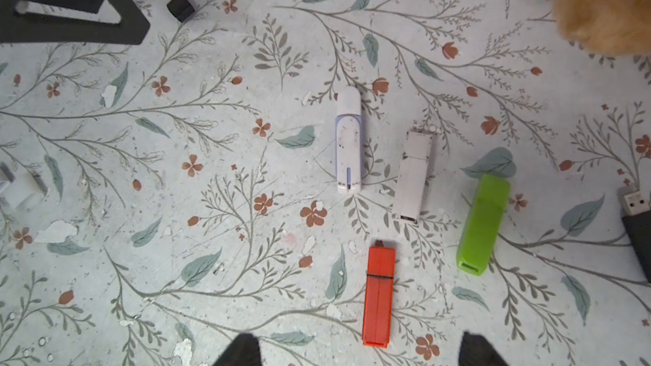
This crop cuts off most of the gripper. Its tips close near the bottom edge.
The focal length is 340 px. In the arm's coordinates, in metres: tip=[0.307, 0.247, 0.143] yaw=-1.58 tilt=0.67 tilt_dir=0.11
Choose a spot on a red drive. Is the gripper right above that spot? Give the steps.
Red drive: at (378, 297)
Going straight down, the gripper lands at: (380, 290)
Error right in the image ≈ -0.001 m
Error up in the image ≈ -0.004 m
Image right, in the arm's axes = (cos(yaw), sin(yaw)) = (cos(-1.58), sin(-1.58)) = (-0.009, -1.000)
Image up, in the arm's axes = (-sin(yaw), cos(yaw)) = (1.000, -0.009)
Move = error right · image right + error up · image up = -0.001 · (-0.009, -1.000) + (-0.004) · (1.000, -0.009) = (-0.004, 0.001) m
New position = tip + move = (0.307, 0.247) + (-0.004, 0.001) = (0.303, 0.248) m
Distance to move = √((-0.004)² + 0.001²) = 0.004 m
Lined up (within 0.02 m)? 0.004 < 0.02, so yes
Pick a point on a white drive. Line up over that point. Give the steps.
White drive: at (416, 175)
Going straight down, the gripper lands at: (380, 290)
Error right in the image ≈ 0.023 m
Error up in the image ≈ 0.066 m
Image right, in the arm's axes = (cos(yaw), sin(yaw)) = (cos(-1.58), sin(-1.58)) = (-0.009, -1.000)
Image up, in the arm's axes = (-sin(yaw), cos(yaw)) = (1.000, -0.009)
Move = error right · image right + error up · image up = 0.023 · (-0.009, -1.000) + 0.066 · (1.000, -0.009) = (0.066, -0.024) m
New position = tip + move = (0.307, 0.247) + (0.066, -0.024) = (0.373, 0.223) m
Distance to move = √(0.066² + (-0.024)²) = 0.070 m
Already lined up (within 0.02 m)? 0.070 ≥ 0.02, so no
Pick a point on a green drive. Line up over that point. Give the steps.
Green drive: at (484, 222)
Going straight down, the gripper lands at: (380, 290)
Error right in the image ≈ 0.064 m
Error up in the image ≈ 0.039 m
Image right, in the arm's axes = (cos(yaw), sin(yaw)) = (cos(-1.58), sin(-1.58)) = (-0.009, -1.000)
Image up, in the arm's axes = (-sin(yaw), cos(yaw)) = (1.000, -0.009)
Move = error right · image right + error up · image up = 0.064 · (-0.009, -1.000) + 0.039 · (1.000, -0.009) = (0.038, -0.064) m
New position = tip + move = (0.307, 0.247) + (0.038, -0.064) = (0.345, 0.183) m
Distance to move = √(0.038² + (-0.064)²) = 0.074 m
Already lined up (within 0.02 m)? 0.074 ≥ 0.02, so no
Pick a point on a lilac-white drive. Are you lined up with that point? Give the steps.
Lilac-white drive: at (348, 140)
Going straight down, the gripper lands at: (380, 290)
Error right in the image ≈ -0.020 m
Error up in the image ≈ 0.088 m
Image right, in the arm's axes = (cos(yaw), sin(yaw)) = (cos(-1.58), sin(-1.58)) = (-0.009, -1.000)
Image up, in the arm's axes = (-sin(yaw), cos(yaw)) = (1.000, -0.009)
Move = error right · image right + error up · image up = -0.020 · (-0.009, -1.000) + 0.088 · (1.000, -0.009) = (0.088, 0.019) m
New position = tip + move = (0.307, 0.247) + (0.088, 0.019) = (0.395, 0.266) m
Distance to move = √(0.088² + 0.019²) = 0.090 m
Lined up (within 0.02 m)? 0.090 ≥ 0.02, so no
